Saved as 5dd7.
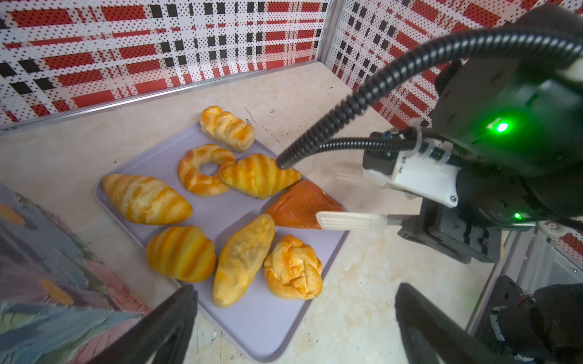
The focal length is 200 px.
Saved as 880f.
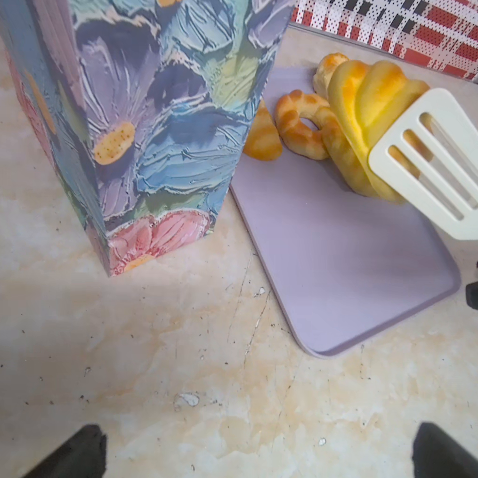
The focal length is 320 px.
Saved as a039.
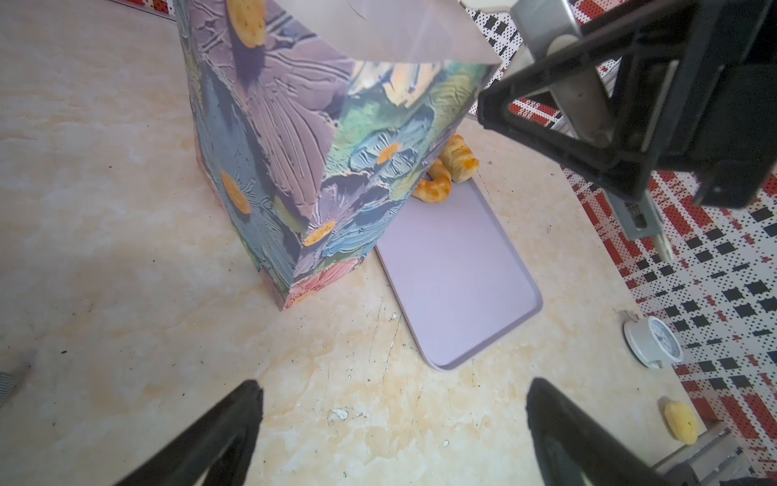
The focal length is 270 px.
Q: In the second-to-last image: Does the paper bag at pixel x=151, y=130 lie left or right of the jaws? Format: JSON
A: {"value": "left"}
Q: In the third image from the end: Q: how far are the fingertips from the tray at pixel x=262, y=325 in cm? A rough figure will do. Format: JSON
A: {"value_cm": 24}
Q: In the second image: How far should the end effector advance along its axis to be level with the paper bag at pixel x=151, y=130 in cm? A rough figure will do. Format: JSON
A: {"value_cm": 12}
